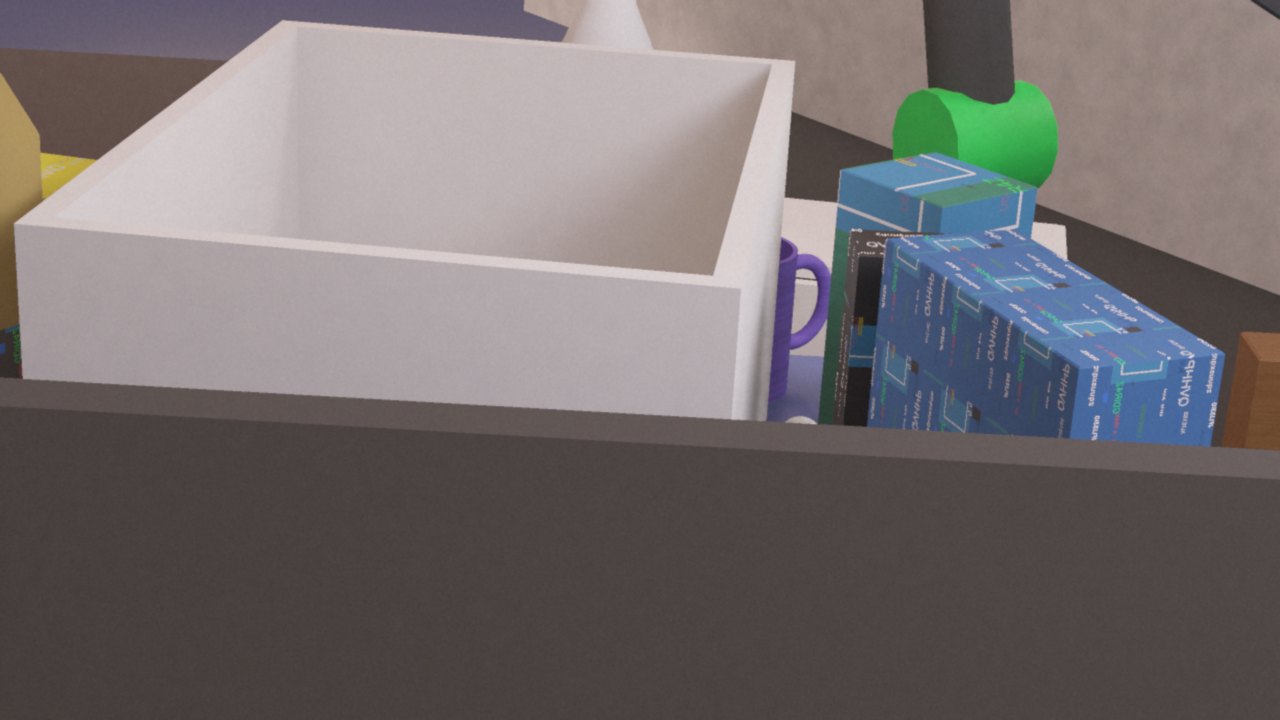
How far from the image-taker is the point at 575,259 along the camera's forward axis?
49.93 inches

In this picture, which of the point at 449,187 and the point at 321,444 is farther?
the point at 449,187

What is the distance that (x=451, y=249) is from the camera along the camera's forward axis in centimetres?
127.5

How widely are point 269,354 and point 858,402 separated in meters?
0.30

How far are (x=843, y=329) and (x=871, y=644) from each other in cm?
46.1

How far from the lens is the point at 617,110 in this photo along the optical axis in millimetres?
1233

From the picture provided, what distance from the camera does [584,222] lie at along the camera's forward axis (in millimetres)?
1259

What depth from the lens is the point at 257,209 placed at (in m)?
1.19

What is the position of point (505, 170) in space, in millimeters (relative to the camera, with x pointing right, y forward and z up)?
(-79, 1254, 111)

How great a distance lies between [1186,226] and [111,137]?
7.951ft

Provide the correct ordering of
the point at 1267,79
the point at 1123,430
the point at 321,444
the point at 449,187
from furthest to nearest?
the point at 1267,79 → the point at 449,187 → the point at 1123,430 → the point at 321,444

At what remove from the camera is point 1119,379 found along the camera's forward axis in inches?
32.87

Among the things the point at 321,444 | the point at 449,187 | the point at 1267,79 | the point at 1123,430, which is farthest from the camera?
the point at 1267,79

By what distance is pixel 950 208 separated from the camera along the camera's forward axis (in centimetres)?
105.8

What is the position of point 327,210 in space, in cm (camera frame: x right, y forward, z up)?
(-18.6, 127.6, 8.9)

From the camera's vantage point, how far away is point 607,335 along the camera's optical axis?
0.87 metres

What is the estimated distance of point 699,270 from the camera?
1261mm

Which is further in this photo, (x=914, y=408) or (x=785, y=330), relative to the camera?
(x=785, y=330)

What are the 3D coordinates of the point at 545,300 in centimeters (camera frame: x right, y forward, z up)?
(-3.8, 86.3, 2.4)

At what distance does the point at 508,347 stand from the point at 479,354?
1.3 cm

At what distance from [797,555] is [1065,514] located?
0.07 m

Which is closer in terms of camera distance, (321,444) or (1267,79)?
(321,444)

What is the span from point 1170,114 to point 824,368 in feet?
11.56
